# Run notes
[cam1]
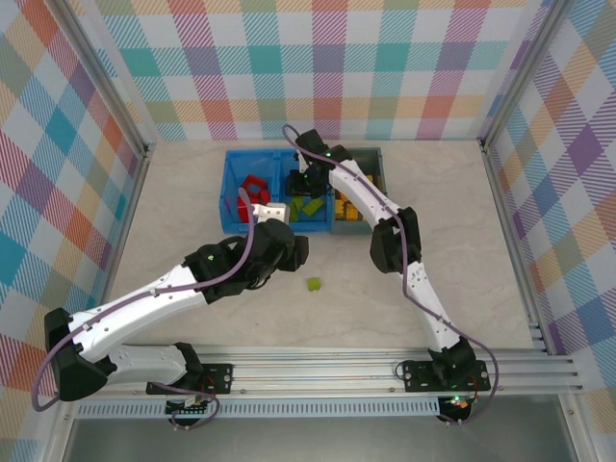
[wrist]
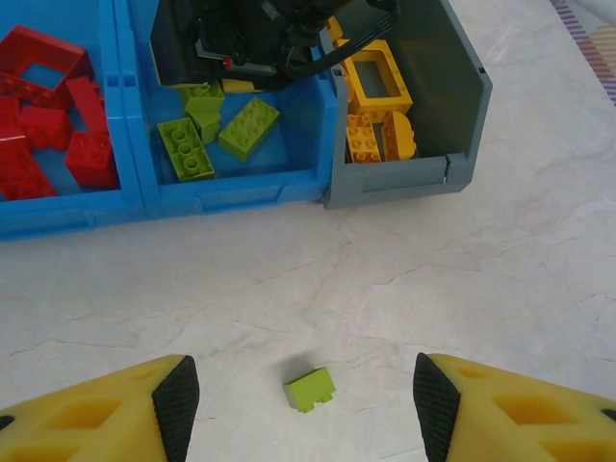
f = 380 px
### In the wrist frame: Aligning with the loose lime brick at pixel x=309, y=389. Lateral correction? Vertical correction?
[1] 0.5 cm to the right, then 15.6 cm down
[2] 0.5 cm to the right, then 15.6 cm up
[1]

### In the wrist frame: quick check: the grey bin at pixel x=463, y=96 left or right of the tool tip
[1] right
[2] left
[1]

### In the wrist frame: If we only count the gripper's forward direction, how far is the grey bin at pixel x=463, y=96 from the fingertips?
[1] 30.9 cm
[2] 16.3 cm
[1]

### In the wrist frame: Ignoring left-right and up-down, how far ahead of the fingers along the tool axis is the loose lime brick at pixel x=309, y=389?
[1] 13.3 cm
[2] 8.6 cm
[1]

